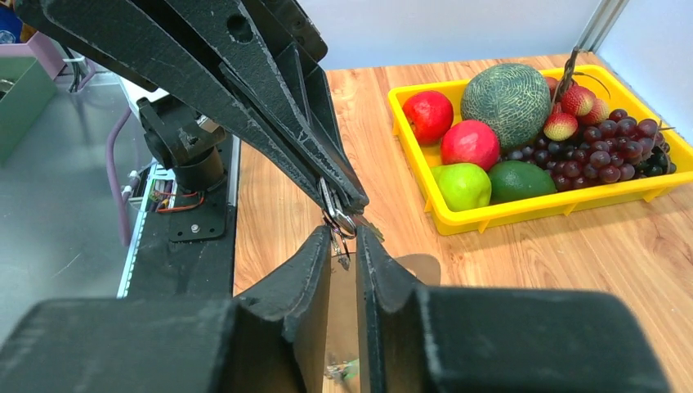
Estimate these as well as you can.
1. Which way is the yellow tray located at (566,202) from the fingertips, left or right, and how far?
right: 0.273 m
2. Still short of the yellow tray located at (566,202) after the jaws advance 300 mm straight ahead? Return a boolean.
false
